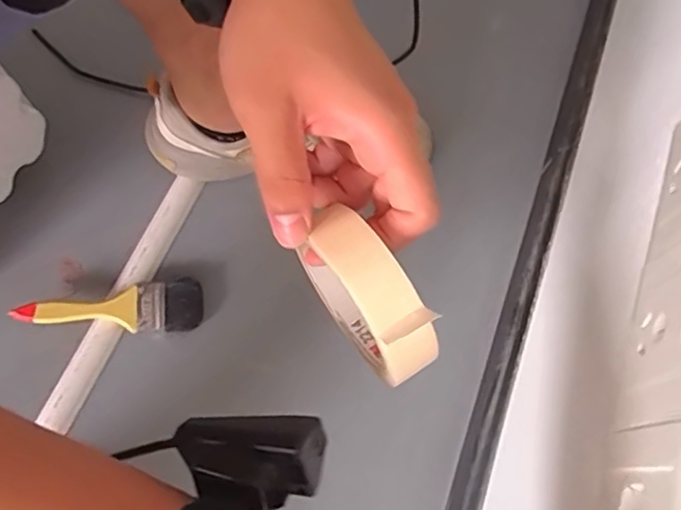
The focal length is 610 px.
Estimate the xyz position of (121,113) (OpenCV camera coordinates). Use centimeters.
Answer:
(-25.1, -16.2, 70.0)

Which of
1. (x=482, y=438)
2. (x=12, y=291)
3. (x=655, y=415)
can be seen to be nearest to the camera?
(x=655, y=415)

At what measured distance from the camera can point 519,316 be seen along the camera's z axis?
555 mm

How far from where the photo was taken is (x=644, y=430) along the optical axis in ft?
0.806

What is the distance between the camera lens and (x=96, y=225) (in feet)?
2.176

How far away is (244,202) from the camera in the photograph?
660 millimetres

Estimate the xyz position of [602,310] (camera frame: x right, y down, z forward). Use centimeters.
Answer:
(16.0, 3.4, 37.2)

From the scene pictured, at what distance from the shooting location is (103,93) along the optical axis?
69.8 cm

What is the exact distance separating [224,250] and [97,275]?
0.137m

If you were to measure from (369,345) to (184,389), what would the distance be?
33.2cm

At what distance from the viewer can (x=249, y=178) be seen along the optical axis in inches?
25.91

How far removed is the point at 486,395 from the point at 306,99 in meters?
0.371

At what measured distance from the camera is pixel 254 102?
0.263 m

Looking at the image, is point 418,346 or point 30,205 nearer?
point 418,346

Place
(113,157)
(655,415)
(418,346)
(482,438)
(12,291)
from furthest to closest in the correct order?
(113,157) > (12,291) > (482,438) > (418,346) > (655,415)

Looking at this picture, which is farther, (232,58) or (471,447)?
(471,447)

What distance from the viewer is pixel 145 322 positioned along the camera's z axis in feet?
1.945

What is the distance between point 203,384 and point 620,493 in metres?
0.443

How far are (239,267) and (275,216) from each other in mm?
374

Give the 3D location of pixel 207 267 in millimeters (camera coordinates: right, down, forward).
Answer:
(-139, 13, 639)

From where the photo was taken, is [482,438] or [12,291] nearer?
[482,438]

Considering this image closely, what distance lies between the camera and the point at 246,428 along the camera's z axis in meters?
0.294

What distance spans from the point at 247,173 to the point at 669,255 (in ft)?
1.462
